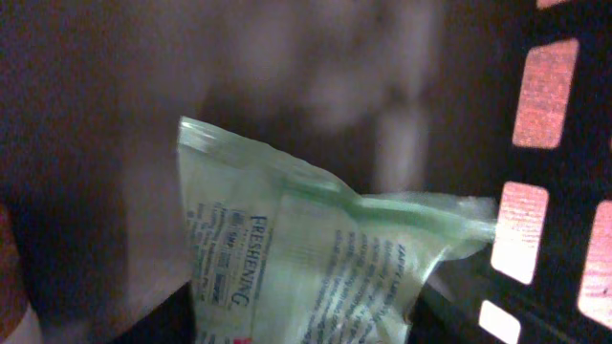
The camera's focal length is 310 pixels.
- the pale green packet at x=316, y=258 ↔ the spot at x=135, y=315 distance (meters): 0.07
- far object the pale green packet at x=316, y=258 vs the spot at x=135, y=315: spot at x=135, y=315
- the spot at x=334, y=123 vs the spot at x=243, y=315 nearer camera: spot at x=243, y=315
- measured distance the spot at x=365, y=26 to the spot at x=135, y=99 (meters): 0.07
